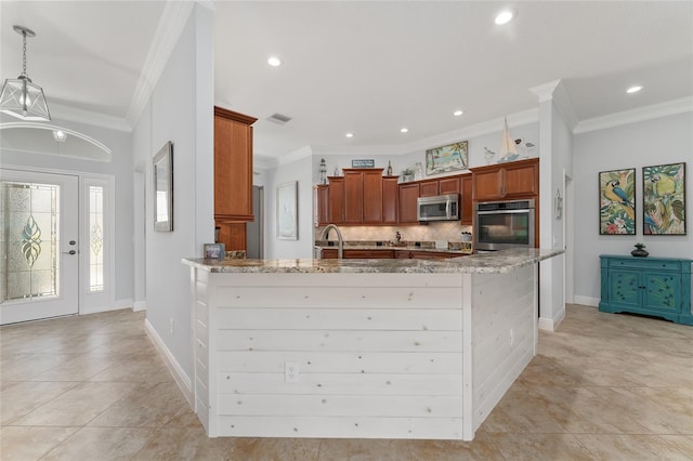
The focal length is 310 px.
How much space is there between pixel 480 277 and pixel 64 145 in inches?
217

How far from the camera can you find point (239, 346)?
1.76 metres

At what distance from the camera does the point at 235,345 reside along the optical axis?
5.77ft

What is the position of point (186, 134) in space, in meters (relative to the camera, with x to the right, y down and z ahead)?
(-1.15, -0.69, 2.24)

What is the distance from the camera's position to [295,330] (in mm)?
1742

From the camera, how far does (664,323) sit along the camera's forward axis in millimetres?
3949

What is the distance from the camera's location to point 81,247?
4.46 meters

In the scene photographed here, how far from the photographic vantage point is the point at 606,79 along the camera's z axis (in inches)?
136

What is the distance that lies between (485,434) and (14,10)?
14.5 feet

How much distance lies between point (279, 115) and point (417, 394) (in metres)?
4.06

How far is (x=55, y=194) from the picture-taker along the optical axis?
14.1 ft

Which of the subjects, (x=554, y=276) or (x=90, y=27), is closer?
(x=90, y=27)

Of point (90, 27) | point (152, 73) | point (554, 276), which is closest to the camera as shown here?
point (90, 27)

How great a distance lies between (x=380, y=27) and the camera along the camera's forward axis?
2.56m

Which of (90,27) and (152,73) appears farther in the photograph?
(152,73)

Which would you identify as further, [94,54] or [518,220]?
[518,220]

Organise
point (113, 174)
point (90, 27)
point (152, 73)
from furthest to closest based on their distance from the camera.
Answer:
point (113, 174) → point (152, 73) → point (90, 27)

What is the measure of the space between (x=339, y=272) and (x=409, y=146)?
203 inches

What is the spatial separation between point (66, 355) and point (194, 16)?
10.8 ft

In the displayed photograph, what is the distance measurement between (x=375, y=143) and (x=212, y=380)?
207 inches

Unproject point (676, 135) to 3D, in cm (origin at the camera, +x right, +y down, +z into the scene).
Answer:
(441, -127, 416)

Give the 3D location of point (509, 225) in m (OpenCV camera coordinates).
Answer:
(2.17, -0.06, 4.14)

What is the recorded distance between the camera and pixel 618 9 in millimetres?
2367
